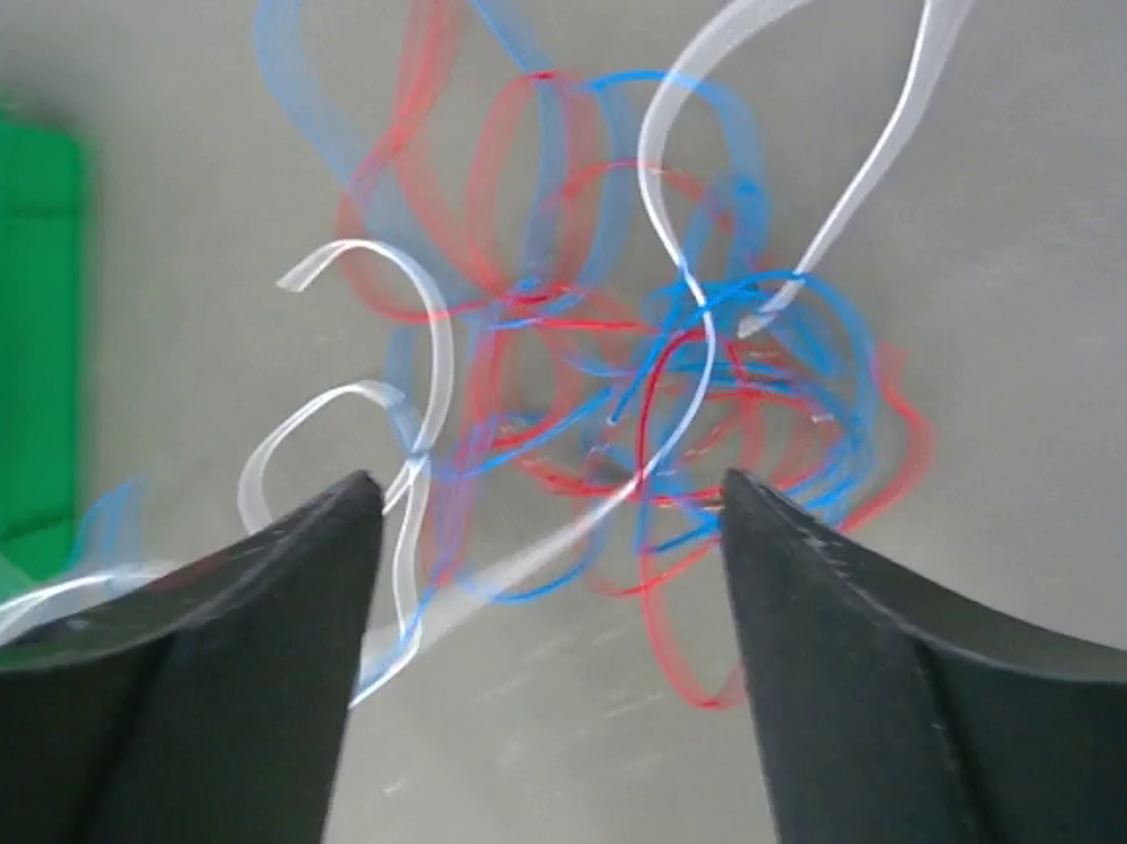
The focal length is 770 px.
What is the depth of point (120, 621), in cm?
7.7
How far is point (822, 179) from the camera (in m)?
0.231
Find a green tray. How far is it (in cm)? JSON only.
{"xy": [14, 177], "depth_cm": 31.3}
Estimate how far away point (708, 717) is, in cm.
26.9
